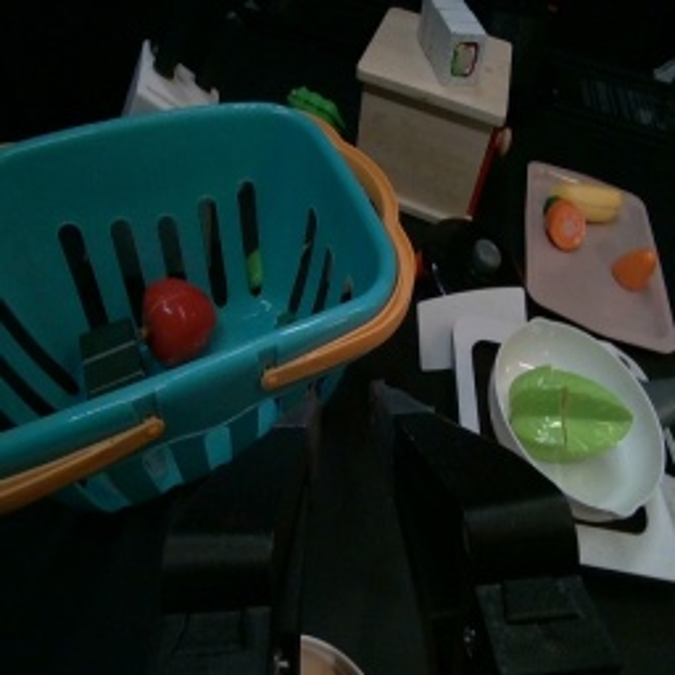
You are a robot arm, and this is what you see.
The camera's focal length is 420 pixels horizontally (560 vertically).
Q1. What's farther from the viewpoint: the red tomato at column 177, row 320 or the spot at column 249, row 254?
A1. spot at column 249, row 254

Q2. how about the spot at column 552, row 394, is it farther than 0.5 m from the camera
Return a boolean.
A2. false

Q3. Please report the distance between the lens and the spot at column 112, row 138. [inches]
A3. 10.1

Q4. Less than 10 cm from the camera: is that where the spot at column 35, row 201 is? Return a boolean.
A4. false

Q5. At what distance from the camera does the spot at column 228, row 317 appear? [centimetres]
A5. 33.3

